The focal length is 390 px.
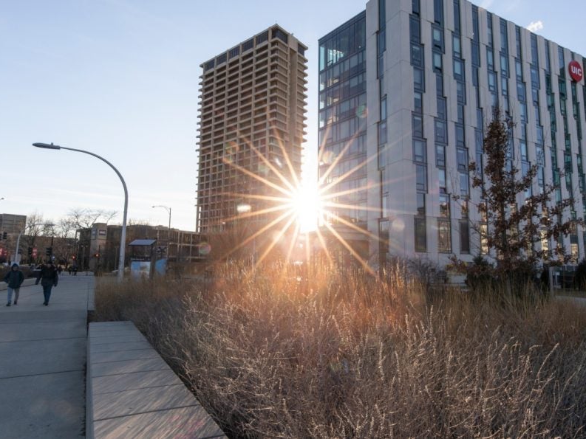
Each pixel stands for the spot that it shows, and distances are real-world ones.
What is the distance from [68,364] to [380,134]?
34278 mm

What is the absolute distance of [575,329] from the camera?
4.71 m

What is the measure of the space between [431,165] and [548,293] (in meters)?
28.3

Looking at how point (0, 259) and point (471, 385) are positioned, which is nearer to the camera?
point (471, 385)

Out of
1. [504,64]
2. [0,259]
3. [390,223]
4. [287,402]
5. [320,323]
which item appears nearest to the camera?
[287,402]

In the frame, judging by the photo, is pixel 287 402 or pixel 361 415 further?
pixel 287 402

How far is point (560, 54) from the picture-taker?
47.8 meters

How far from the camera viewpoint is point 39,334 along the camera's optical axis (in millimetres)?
8646

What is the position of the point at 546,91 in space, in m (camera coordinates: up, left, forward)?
(14.86, -29.37, 43.87)

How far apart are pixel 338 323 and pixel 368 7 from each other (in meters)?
42.0

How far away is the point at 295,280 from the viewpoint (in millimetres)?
6844

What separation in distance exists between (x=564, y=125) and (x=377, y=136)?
26383 millimetres

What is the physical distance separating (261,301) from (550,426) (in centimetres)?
333

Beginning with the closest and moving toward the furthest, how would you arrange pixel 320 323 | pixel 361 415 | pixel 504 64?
pixel 361 415
pixel 320 323
pixel 504 64

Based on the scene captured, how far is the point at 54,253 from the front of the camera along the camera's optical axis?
74.6 metres

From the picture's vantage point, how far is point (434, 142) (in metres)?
34.4

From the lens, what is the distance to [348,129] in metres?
41.3

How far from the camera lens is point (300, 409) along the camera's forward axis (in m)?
2.67

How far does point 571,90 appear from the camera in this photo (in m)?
47.8

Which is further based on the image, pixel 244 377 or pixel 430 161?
pixel 430 161

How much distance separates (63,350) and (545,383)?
7561mm

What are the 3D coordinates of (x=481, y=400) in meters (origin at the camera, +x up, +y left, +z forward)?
(-1.13, -1.18, 2.38)

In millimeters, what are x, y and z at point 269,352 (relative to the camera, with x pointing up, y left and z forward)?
(-1226, 214, 3562)
